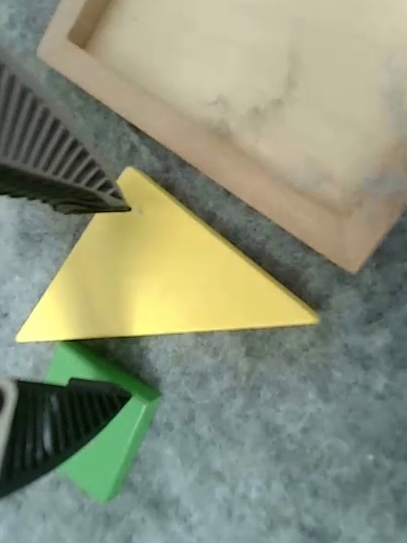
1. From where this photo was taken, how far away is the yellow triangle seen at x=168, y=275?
4.9 inches.
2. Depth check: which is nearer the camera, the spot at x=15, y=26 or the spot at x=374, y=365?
The spot at x=374, y=365.
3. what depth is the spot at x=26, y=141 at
3.2 inches.
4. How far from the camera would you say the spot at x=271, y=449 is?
4.7 inches.
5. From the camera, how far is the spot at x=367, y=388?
4.3 inches.
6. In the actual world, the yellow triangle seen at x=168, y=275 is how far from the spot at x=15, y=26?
4.4 inches.
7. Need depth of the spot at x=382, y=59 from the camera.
4.1 inches.
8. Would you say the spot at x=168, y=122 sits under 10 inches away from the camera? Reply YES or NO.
YES.
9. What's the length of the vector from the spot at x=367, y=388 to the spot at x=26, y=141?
3.8 inches.
